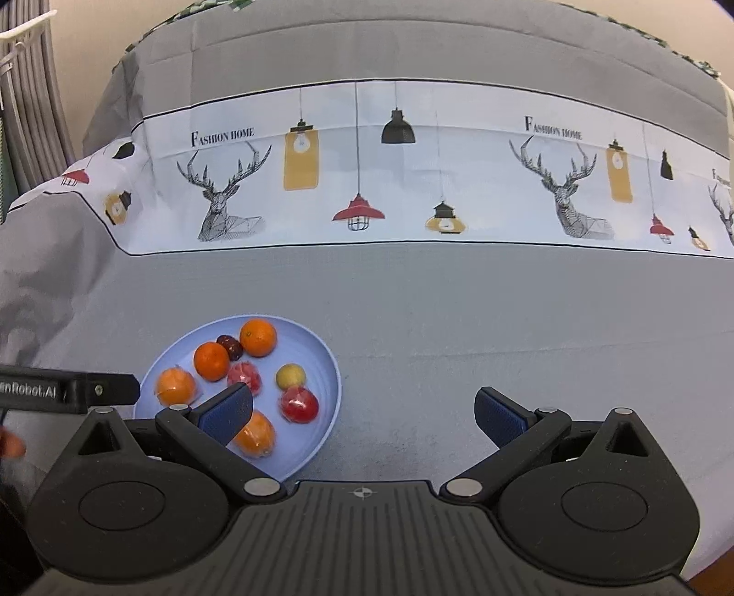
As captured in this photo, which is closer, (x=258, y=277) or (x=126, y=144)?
(x=258, y=277)

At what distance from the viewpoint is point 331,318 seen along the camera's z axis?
38.0cm

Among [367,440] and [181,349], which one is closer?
[367,440]

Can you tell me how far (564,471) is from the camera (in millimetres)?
55

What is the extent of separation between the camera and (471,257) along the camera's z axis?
0.454m

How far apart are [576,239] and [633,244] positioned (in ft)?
0.459

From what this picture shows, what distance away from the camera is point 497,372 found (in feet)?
1.016

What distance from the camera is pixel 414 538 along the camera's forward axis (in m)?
0.045

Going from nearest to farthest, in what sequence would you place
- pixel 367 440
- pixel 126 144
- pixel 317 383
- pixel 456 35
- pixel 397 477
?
pixel 397 477 < pixel 367 440 < pixel 317 383 < pixel 456 35 < pixel 126 144

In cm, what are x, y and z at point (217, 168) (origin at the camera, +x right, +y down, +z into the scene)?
(-27.7, -26.1, 56.7)

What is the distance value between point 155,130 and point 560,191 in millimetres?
784

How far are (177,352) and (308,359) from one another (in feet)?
0.470

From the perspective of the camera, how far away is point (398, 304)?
1.286 ft

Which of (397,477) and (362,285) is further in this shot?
(362,285)

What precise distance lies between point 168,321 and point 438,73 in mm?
581

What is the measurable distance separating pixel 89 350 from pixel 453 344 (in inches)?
18.00

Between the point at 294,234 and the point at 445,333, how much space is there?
289 millimetres

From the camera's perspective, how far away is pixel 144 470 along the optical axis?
54 mm

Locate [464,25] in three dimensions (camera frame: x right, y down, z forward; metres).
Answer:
(0.181, -0.511, 0.448)

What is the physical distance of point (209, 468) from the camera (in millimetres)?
61

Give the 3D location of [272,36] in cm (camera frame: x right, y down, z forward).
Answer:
(-16.8, -49.5, 46.8)

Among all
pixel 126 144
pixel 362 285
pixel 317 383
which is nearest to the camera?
pixel 317 383

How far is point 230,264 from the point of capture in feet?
1.547
